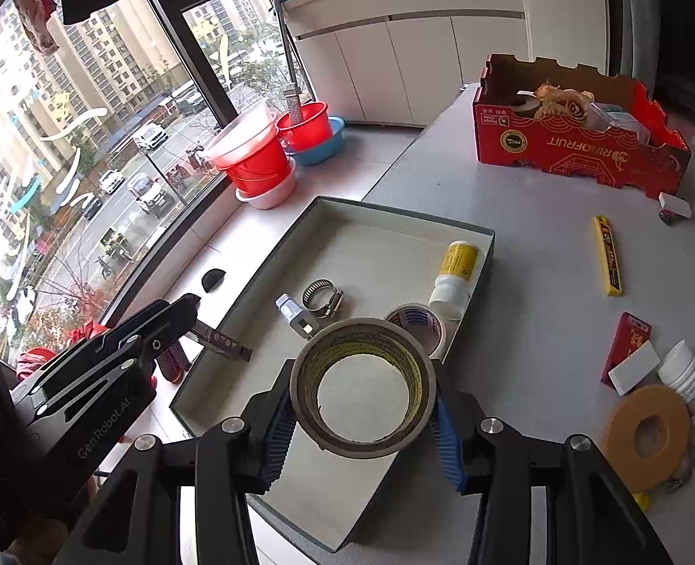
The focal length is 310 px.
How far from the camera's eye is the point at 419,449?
7.90 inches

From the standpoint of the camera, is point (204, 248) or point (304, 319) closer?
point (304, 319)

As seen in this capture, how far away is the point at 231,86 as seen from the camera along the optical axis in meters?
1.26

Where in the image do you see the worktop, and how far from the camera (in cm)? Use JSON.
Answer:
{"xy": [534, 225], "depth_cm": 27.5}

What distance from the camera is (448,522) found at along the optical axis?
0.16m

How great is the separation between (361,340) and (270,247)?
3.904 ft

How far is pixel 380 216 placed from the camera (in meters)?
0.32

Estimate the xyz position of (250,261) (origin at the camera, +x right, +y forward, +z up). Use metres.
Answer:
(-0.408, 1.241, 0.089)

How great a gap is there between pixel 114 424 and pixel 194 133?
1.58 metres

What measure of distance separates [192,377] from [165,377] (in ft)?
3.13

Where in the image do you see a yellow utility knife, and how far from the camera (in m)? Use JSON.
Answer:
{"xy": [607, 255], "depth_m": 0.218}

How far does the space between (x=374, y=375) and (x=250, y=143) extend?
1171mm

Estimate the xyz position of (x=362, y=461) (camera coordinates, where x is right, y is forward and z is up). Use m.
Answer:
(0.010, 0.205, -0.136)

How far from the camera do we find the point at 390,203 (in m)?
0.36

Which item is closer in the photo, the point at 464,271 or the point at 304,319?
the point at 464,271

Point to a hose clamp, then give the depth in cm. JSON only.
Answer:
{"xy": [322, 295], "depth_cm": 29.5}

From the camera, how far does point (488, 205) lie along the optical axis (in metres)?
0.31

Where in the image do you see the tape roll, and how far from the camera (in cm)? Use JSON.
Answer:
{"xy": [363, 388], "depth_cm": 23.9}

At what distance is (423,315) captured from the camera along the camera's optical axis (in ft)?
0.78

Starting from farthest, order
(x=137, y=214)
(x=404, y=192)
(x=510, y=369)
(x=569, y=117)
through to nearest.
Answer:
(x=137, y=214)
(x=404, y=192)
(x=569, y=117)
(x=510, y=369)

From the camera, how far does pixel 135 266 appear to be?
1265 millimetres
